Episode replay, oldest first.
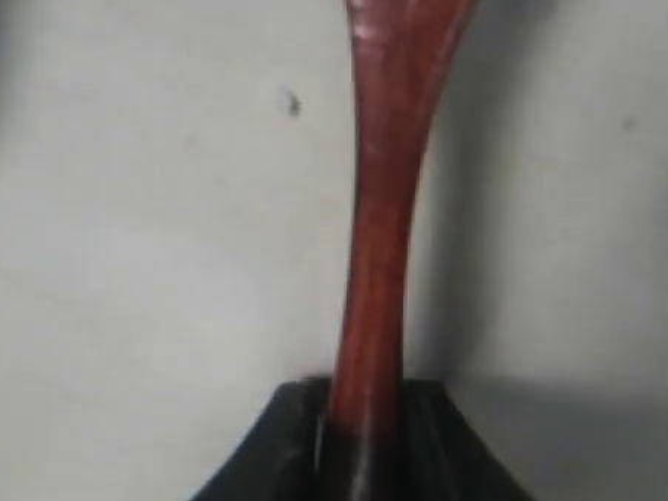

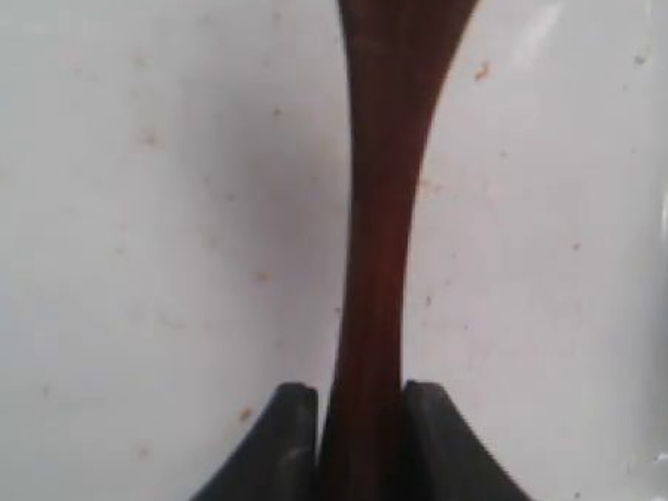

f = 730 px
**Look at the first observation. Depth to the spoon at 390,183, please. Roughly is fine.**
92 millimeters.

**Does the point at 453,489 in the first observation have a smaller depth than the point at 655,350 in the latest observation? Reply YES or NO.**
YES.

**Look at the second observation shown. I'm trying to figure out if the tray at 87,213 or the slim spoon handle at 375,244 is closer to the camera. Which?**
The slim spoon handle.

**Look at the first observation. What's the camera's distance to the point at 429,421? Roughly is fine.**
101 millimeters.

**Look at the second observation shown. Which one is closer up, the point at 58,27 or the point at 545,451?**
The point at 58,27.

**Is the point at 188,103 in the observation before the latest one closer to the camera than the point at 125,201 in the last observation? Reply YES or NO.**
YES.

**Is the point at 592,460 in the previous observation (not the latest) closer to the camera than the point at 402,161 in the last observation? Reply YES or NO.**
NO.

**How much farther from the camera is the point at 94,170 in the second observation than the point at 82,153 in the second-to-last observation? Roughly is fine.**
24 millimeters.

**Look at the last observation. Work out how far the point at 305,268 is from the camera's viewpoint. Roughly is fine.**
143 millimeters.

